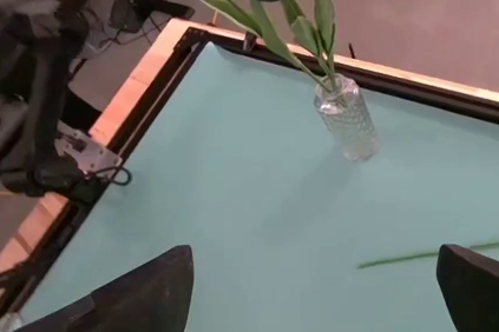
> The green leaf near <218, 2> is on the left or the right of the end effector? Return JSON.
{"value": "left"}
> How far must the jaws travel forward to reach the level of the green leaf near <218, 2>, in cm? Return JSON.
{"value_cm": 28.0}
